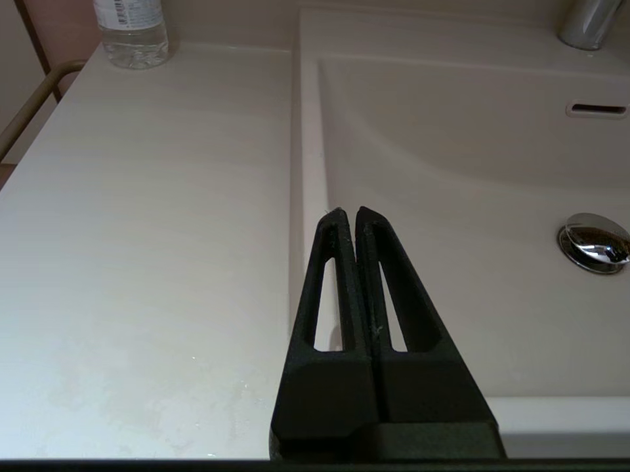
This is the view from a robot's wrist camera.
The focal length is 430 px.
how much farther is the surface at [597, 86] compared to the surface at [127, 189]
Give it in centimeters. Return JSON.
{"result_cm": 7.7}

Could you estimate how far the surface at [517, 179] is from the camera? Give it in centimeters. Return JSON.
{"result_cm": 50.2}

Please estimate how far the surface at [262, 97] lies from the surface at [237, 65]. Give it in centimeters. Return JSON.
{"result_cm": 7.4}

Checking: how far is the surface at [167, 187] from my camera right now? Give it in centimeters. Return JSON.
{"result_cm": 37.7}

